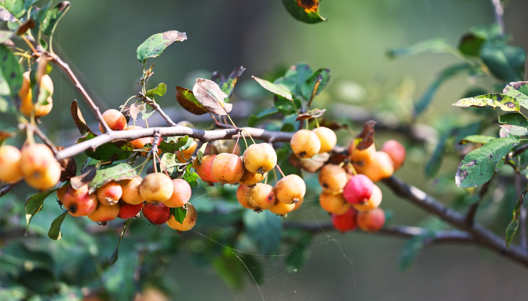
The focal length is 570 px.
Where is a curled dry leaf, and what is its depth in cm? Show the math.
Pixel: (211, 96)
Edges: (196, 81), (228, 113)
Span in the image = sqrt((228 - 196)**2 + (113 - 81)**2) = 45 px
Actual span ~ 2.9 cm
Distance from the camera = focal length * actual span / span in the image = 570 * 2.9 / 45 = 36.7 cm
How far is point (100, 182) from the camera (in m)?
0.32
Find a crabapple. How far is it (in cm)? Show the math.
Pixel: (39, 167)
Edges: (28, 145), (50, 187)
Span in the image = sqrt((50 - 28)**2 + (187 - 145)**2) = 47 px
Actual span ~ 2.3 cm
Distance from the camera = focal length * actual span / span in the image = 570 * 2.3 / 47 = 27.9 cm
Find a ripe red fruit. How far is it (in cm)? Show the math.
Pixel: (358, 189)
Edges: (345, 199), (370, 179)
Span in the image = sqrt((370 - 345)**2 + (199 - 179)**2) = 32 px
Actual span ~ 2.2 cm
Distance from the camera = focal length * actual span / span in the image = 570 * 2.2 / 32 = 39.2 cm
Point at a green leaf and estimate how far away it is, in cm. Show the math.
Pixel: (491, 102)
Edges: (453, 103), (519, 105)
Span in the image = sqrt((519 - 453)**2 + (105 - 103)**2) = 66 px
Actual span ~ 4.1 cm
Distance from the camera = focal length * actual span / span in the image = 570 * 4.1 / 66 = 35.4 cm
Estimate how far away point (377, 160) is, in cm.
42.6
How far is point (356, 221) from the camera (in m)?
0.49
